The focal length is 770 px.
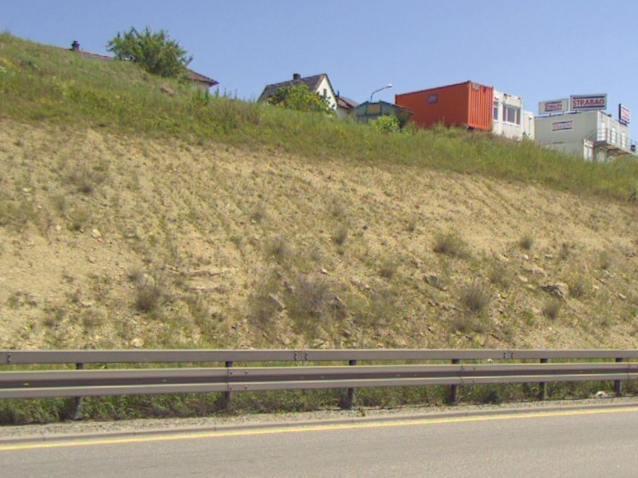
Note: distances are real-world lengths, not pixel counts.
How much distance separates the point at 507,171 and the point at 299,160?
10.2 m

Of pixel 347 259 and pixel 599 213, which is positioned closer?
pixel 347 259

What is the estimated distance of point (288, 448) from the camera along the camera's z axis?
775cm

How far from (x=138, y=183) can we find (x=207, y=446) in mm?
12050

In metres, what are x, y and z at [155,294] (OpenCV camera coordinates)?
(-3.21, 1.05, 15.02)

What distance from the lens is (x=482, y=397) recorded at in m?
12.3

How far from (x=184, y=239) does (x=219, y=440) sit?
972 cm

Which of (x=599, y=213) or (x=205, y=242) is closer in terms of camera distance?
(x=205, y=242)

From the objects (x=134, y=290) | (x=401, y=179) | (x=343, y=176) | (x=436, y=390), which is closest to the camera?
(x=436, y=390)

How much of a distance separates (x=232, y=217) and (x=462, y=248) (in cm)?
705

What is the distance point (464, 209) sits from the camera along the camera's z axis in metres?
25.0

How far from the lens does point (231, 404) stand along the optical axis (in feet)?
33.1

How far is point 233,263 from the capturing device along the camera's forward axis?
1732 centimetres

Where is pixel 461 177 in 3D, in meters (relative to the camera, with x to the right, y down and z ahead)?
(5.14, -2.10, 27.95)

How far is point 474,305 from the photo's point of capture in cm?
1918

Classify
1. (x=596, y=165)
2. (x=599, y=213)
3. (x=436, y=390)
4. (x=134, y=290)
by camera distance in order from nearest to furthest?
(x=436, y=390)
(x=134, y=290)
(x=599, y=213)
(x=596, y=165)

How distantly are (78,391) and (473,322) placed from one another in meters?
11.2

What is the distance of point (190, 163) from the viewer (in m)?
21.2

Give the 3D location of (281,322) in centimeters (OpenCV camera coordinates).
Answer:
(-67, 145, 1371)

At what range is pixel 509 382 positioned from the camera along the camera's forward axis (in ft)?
42.3

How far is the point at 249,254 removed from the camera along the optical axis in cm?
1798

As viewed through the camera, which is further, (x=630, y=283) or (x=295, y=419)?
(x=630, y=283)

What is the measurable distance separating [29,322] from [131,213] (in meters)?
4.90
